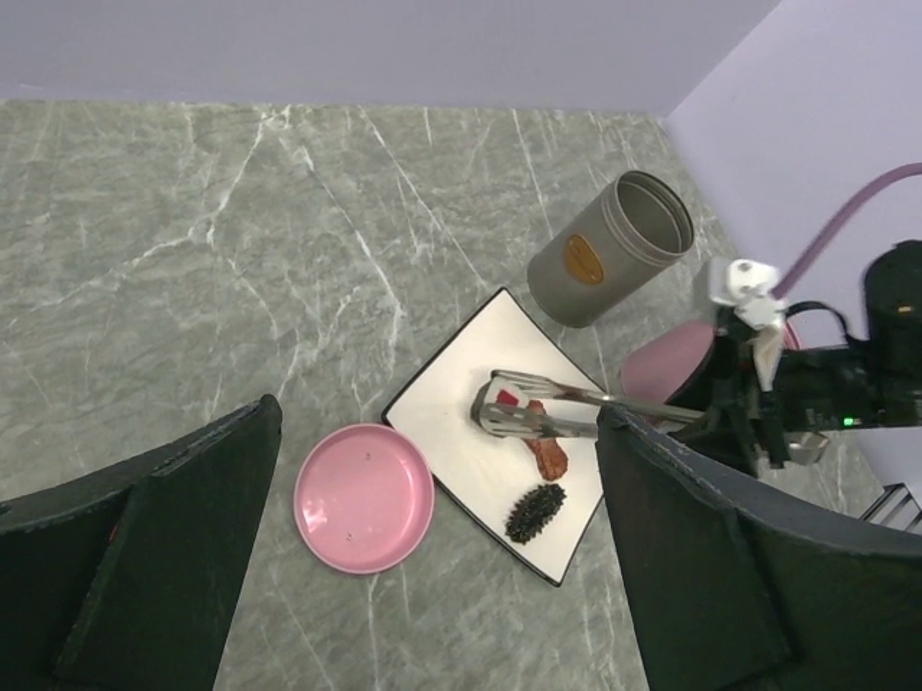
With the gripper opened to 0.2 m, will the plate @ (363, 488) fit between the fingers?
(A) Yes (B) No
Answer:
A
need width of the food @ (533, 511)
(A) 0.033 m (B) 0.008 m (C) 0.017 m
Answer:
A
Tell me how far into the scene the food @ (533, 511) sits, measured from the camera.
(A) 1.448 m (B) 0.501 m (C) 0.852 m
Answer:
B
